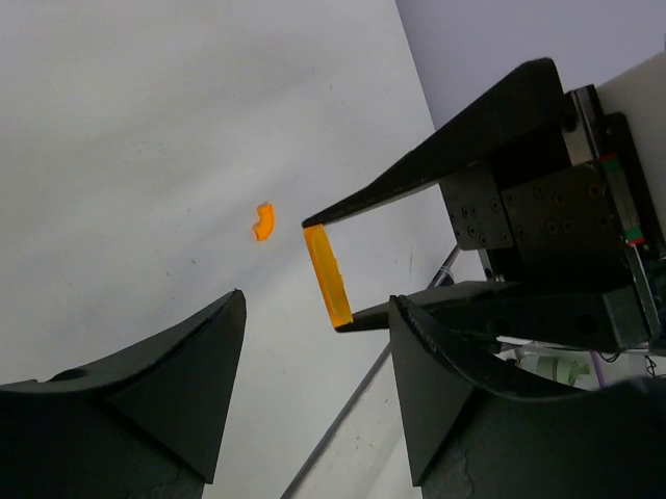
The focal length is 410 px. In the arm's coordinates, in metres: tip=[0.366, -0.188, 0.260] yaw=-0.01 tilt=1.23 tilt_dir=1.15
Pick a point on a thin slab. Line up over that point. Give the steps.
Thin slab: at (328, 276)
Where the gripper would land: (88, 306)
Error right in the image ~ 0.022 m
Error up in the image ~ 0.012 m
Image right, in the arm's axes = (cos(yaw), sin(yaw)) = (cos(-0.01), sin(-0.01)) = (1.000, -0.010)
Image up, in the arm's axes = (-sin(yaw), cos(yaw)) = (0.010, 1.000)
Move = error right * image right + error up * image up = 0.022 * (1.000, -0.010) + 0.012 * (0.010, 1.000) = (0.022, 0.012) m
New position = tip + move = (0.366, -0.188) + (0.022, 0.012) = (0.388, -0.176) m
Length of the move = sqrt(0.022**2 + 0.012**2) = 0.025 m
Lined up to begin with (within 0.02 m)? 0.025 >= 0.02, so no
